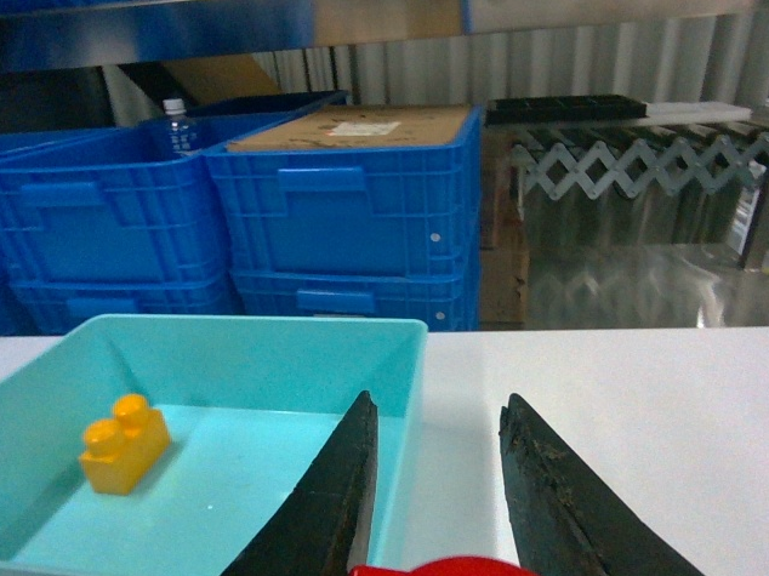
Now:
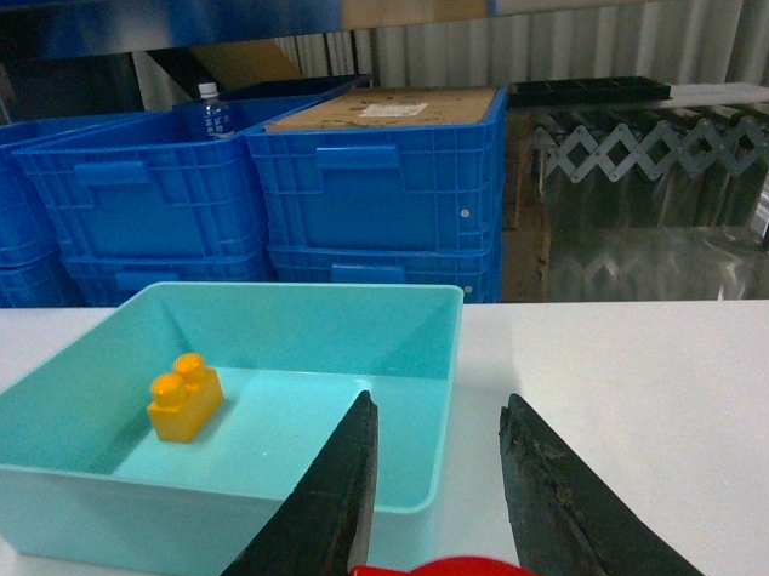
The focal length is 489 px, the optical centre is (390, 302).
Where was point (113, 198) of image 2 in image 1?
[64, 220]
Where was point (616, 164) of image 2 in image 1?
[595, 181]
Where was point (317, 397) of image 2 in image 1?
[272, 438]
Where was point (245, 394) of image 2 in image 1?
[194, 436]
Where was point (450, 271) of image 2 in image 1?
[421, 297]
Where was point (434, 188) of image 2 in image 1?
[403, 211]
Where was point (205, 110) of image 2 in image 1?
[171, 127]
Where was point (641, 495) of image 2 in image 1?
hidden
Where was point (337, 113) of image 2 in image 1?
[306, 132]
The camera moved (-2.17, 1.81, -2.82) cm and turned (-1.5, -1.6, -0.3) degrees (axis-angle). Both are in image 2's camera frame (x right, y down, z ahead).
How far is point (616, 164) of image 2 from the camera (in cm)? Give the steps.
Same point in image 1: (595, 181)
Lens distortion: small
With the camera's turn undone = (595, 181) rotated by (1.5, 1.6, 0.3) degrees = (613, 167)
Shift in x = 613 - 616 = -3 px, too small to triangulate
Depth ≈ 124.6 cm
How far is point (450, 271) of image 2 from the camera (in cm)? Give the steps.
Same point in image 1: (421, 297)
Lens distortion: small
With the camera's turn undone = (421, 297) rotated by (1.5, 1.6, 0.3) degrees = (435, 284)
Shift in x = 435 - 450 = -15 px
Pixels from centre = 435 - 390 = 45 px
Depth = (focal length · move right - pixels from centre · move ahead) / shift = (489 · (-2.17) - 45 · (-2.82)) / (-15) = (-1061.13 - (-126.9)) / (-15) = -934.23 / (-15) = 62.3 cm
